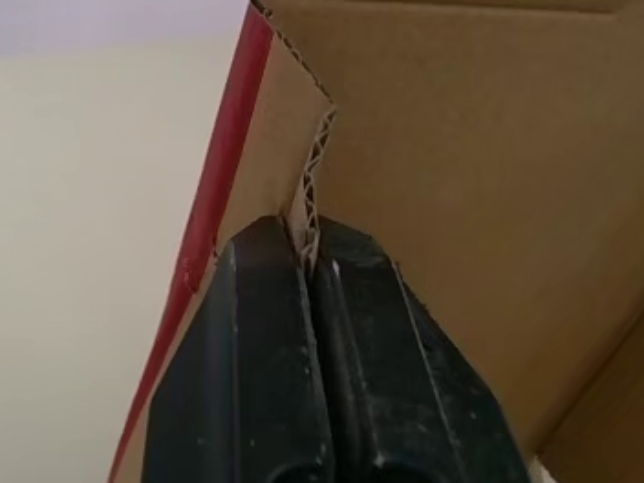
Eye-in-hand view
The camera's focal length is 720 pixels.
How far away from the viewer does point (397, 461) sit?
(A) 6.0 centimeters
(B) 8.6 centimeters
(A) 6.0 centimeters
